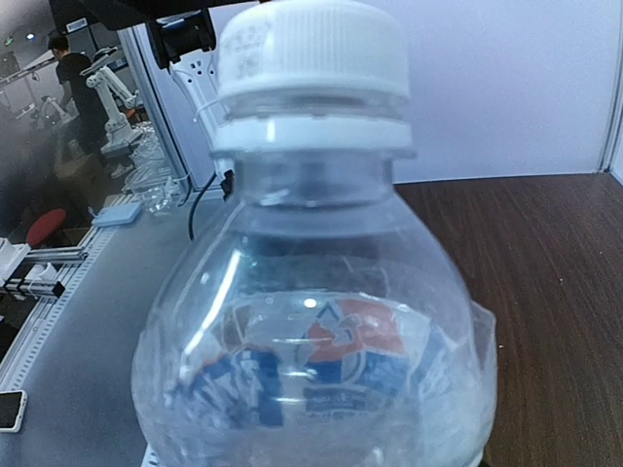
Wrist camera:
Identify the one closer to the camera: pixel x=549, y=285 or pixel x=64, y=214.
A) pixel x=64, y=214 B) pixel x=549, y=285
B) pixel x=549, y=285

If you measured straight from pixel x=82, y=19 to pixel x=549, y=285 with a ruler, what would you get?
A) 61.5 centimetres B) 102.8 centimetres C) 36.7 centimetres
B) 102.8 centimetres

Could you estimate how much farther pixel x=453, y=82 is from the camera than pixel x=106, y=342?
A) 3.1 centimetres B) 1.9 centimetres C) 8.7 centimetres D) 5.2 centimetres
C) 8.7 centimetres

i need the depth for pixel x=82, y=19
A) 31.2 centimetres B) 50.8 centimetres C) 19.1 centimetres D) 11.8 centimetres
B) 50.8 centimetres

